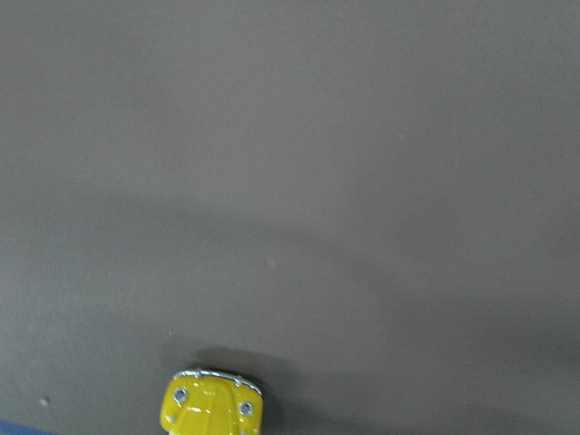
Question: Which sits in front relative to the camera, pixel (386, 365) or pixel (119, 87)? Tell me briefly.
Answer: Pixel (119, 87) is closest.

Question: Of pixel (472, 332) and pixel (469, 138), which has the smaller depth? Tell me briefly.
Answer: I'd say pixel (469, 138).

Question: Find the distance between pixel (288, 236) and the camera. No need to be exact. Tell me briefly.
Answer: 7 in, roughly.

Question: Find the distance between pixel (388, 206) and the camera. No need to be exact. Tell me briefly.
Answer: I'd estimate 7 in.

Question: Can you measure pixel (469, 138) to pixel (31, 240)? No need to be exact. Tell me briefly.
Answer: About 8 in.

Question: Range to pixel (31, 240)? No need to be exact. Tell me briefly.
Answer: 8 in, roughly.

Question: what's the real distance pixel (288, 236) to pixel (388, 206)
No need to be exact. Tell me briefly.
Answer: Somewhere around 2 in.

